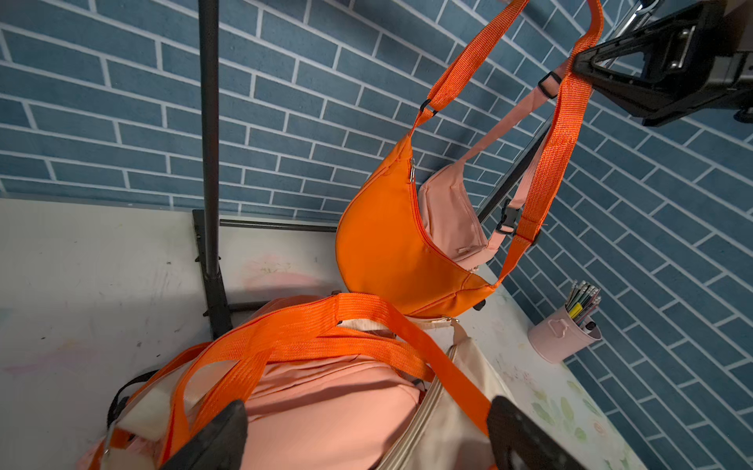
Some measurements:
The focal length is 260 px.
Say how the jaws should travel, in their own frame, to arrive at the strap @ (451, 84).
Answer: right: 3.7 inches, up: 4.4 inches and forward: 11.1 inches
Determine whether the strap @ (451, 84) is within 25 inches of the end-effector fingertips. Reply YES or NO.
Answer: YES
